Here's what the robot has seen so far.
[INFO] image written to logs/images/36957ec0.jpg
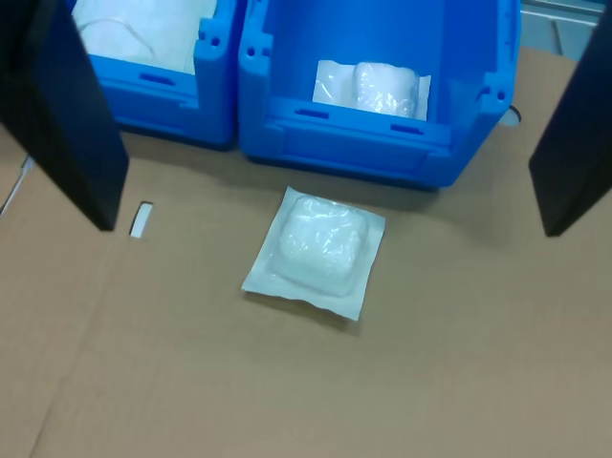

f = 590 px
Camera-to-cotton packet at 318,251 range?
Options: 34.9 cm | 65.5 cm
34.9 cm
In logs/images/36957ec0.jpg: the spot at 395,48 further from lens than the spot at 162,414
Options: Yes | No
Yes
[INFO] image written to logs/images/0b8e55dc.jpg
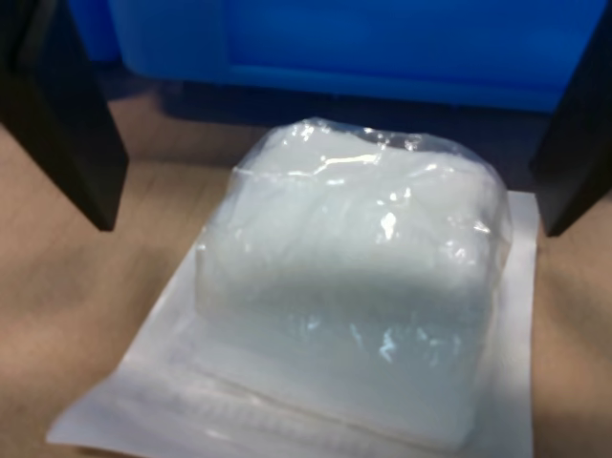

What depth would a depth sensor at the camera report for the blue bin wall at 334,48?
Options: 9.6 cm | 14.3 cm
14.3 cm
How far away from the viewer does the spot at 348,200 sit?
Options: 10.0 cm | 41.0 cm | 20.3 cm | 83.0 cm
10.0 cm
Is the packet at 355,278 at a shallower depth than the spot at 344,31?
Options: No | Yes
Yes
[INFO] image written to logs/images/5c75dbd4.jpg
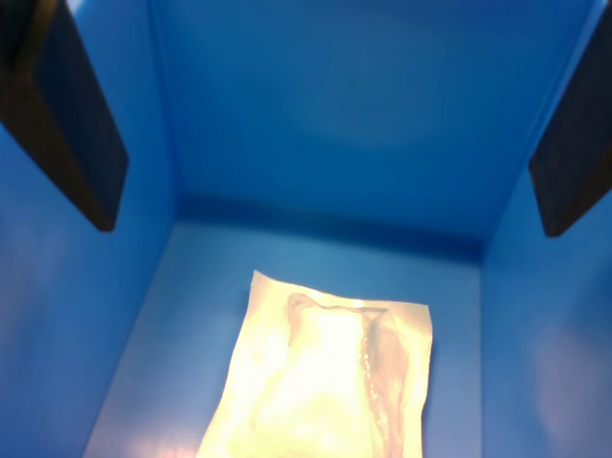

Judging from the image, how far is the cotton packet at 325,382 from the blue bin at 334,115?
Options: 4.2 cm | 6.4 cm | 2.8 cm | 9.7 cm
9.7 cm
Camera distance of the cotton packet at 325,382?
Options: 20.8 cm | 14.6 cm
20.8 cm
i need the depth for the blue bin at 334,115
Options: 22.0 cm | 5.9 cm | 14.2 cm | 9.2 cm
22.0 cm
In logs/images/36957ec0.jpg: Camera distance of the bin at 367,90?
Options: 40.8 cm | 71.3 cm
40.8 cm
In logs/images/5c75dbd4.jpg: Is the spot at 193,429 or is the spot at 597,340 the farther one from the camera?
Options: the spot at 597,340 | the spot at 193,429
the spot at 193,429
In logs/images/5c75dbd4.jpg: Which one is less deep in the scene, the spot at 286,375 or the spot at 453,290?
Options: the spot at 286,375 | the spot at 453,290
the spot at 286,375
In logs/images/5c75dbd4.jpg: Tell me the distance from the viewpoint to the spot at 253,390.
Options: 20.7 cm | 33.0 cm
20.7 cm
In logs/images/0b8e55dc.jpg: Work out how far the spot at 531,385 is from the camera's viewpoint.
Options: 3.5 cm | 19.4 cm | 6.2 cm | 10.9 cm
10.9 cm
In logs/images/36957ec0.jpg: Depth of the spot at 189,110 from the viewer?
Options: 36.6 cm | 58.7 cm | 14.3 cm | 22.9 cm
36.6 cm
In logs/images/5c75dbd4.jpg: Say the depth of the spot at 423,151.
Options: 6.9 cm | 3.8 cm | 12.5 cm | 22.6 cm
22.6 cm
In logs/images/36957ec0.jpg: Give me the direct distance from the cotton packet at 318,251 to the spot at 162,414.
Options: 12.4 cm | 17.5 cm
12.4 cm
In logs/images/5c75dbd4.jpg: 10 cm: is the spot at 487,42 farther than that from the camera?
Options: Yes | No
Yes
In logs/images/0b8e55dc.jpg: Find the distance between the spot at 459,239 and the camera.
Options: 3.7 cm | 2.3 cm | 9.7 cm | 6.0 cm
9.7 cm
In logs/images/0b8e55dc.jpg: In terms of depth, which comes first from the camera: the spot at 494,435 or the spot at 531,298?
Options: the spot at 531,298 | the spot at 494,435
the spot at 494,435
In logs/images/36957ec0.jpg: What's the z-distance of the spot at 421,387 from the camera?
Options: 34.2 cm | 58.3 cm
34.2 cm
